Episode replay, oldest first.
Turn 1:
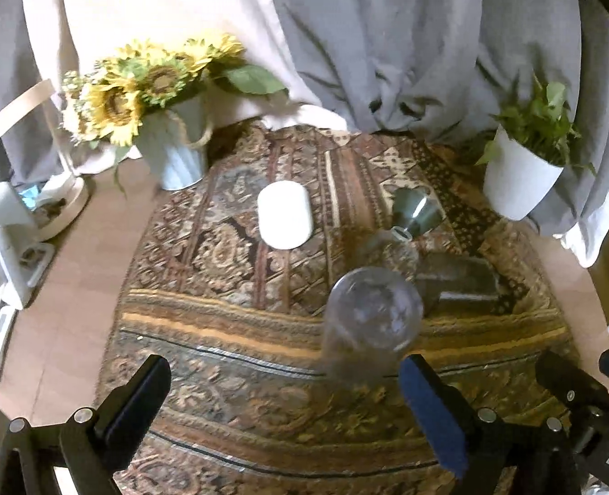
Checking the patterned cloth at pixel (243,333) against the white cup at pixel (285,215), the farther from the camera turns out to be the white cup.
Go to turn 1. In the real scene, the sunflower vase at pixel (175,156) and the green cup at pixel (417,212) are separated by 0.370 m, point to point.
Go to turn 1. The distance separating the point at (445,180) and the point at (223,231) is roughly 0.416 m.
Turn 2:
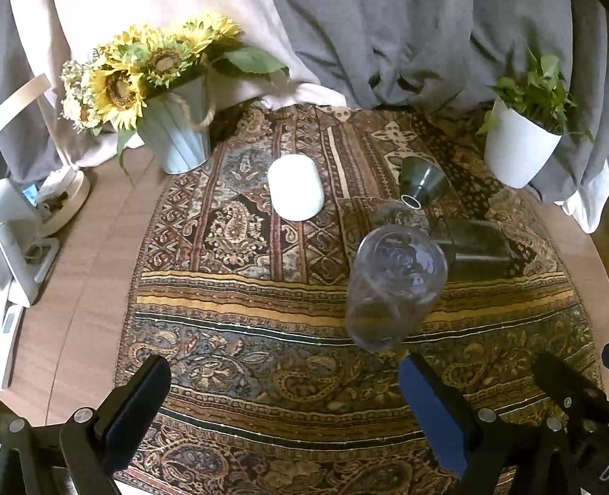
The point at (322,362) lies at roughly 0.251 m from the camera.
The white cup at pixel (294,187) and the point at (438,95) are 0.350 m apart.
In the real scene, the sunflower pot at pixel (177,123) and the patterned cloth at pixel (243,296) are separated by 0.283 m, point to point.
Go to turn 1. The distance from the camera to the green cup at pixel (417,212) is 0.346 m.
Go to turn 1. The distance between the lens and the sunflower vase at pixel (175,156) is 0.396 m.
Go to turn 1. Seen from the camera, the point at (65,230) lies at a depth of 0.404 m.
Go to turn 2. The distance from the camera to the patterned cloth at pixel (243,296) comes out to 0.298 m.
